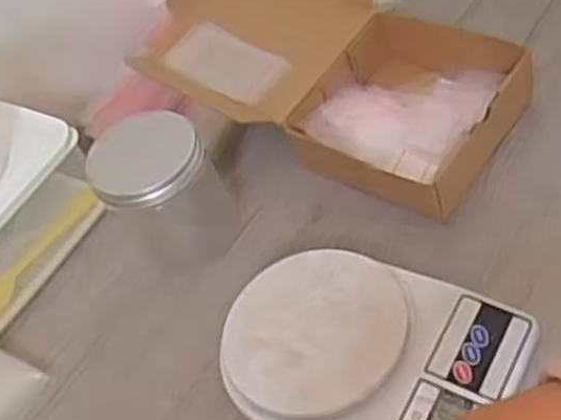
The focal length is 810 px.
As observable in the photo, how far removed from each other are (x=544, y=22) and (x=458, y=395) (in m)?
0.408

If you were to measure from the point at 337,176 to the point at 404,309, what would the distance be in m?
0.161

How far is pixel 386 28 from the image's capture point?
727mm

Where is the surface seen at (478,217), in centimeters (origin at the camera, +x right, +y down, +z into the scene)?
(16.1, 0.6, 63.8)

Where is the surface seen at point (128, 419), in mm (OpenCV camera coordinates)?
(-113, 159, 623)

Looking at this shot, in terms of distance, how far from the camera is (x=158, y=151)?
64.4 centimetres

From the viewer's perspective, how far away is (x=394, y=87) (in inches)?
29.34

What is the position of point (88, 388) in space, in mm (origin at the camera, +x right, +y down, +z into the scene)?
(-148, 140, 650)

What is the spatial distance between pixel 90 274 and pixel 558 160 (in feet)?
1.345

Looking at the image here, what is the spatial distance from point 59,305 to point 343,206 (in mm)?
257

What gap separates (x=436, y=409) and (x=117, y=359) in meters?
0.267

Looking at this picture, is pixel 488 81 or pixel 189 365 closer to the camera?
pixel 189 365

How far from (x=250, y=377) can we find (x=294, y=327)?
48mm

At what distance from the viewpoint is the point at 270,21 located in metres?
0.810

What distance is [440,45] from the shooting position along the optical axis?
72.8 centimetres

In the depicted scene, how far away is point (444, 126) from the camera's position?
2.255 feet

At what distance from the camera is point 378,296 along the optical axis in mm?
582

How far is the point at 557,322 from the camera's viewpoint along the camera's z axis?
554 mm

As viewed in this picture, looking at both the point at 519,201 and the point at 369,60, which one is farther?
the point at 369,60

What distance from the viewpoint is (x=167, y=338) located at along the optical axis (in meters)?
0.651

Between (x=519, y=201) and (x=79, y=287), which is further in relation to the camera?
(x=79, y=287)
